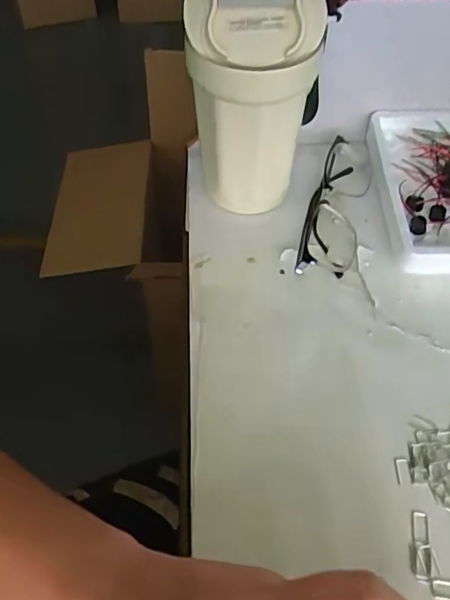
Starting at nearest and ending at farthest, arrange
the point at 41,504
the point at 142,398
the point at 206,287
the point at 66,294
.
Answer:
the point at 41,504
the point at 206,287
the point at 66,294
the point at 142,398

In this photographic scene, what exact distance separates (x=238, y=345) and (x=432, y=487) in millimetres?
144

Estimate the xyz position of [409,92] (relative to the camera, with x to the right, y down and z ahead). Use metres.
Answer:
(0.153, -0.173, 0.462)

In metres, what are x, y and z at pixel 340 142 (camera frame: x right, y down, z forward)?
(0.098, -0.134, 0.474)

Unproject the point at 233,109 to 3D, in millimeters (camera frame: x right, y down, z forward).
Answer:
(5, -126, 368)

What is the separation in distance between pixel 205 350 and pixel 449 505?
0.558 ft

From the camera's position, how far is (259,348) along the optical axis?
38.1 cm

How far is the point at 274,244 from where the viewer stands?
0.427 metres

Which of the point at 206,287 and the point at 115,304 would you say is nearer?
the point at 206,287

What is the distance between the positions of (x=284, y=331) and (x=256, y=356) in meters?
0.028

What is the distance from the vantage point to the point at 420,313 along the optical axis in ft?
1.269

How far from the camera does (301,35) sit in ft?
1.127

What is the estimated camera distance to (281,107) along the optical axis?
0.369 m

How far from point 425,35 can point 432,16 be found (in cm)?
1.4

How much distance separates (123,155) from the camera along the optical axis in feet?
3.218

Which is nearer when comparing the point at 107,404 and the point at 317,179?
the point at 317,179

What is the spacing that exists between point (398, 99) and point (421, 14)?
0.069 meters

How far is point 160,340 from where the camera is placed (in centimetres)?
153.6

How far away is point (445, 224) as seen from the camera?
1.377 ft

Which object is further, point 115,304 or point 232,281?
point 115,304

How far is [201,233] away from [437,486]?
23.8 cm

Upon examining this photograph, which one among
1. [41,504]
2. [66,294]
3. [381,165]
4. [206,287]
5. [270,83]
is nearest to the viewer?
[41,504]

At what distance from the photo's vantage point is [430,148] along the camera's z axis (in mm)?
457
